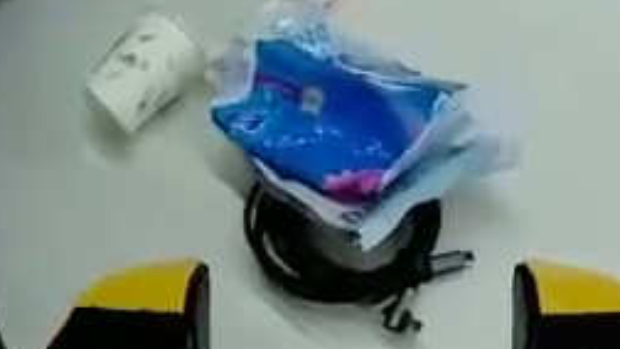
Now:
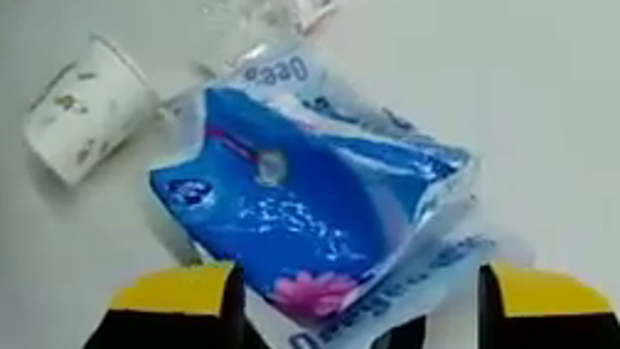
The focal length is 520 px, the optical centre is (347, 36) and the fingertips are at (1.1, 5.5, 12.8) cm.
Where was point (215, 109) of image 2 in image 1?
[264, 56]
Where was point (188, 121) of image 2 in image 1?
[237, 72]
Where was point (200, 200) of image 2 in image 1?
[255, 127]
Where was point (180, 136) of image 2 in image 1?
[227, 89]
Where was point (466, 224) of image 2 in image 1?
[468, 129]
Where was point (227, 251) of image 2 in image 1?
[283, 162]
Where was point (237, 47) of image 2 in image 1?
[269, 19]
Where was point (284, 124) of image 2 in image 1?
[322, 64]
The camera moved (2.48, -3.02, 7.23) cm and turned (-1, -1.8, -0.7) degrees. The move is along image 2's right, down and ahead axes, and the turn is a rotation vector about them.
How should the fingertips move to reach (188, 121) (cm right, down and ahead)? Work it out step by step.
Same point in image 1: (237, 72)
Lens distortion: small
With the camera's turn undone = (237, 72) rotated by (1, 1.8, 0.7) degrees = (254, 61)
Disparity in x = 254 − 188 = 66 px
Pixels from centre = 254 − 347 = -93 px
Depth = (focal length × move right − pixels from centre × move ahead) / disparity = (520 × 2.48 − (-93) × 7.23) / 66 = (1289.6 − (-672.39)) / 66 = 1961.99 / 66 = 29.7 cm
Right of the camera ≈ -9.5 cm
Down from the camera ≈ 5.1 cm
From the fingertips = (right, down, depth) − fingertips = (-9.5, 5.1, 29.7) − (1.1, 5.5, 12.8) = (-10.6, -0.4, 16.9) cm
Between the fingers? no
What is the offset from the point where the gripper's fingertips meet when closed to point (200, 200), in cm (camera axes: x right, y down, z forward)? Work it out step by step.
Same point in image 1: (255, 127)
Lens distortion: too large to triangulate
Estimated depth ≈ 22.9 cm
Right of the camera ≈ -6.9 cm
Down from the camera ≈ 7.7 cm
From the fingertips = (right, down, depth) − fingertips = (-6.9, 7.7, 22.9) − (1.1, 5.5, 12.8) = (-8.0, 2.2, 10.1) cm
Between the fingers? no
